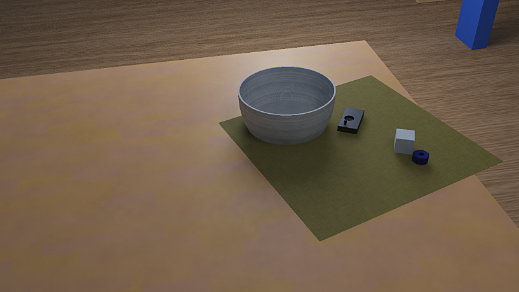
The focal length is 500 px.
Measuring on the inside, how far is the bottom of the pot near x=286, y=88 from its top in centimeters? 7.4
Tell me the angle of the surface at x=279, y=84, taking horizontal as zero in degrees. 80
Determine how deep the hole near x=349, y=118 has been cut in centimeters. 0.5
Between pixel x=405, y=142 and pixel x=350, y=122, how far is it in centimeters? 12.4
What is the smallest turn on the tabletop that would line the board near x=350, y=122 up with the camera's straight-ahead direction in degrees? 22
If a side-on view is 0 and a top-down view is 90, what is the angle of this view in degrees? 36
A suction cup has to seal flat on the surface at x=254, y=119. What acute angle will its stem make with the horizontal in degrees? 5
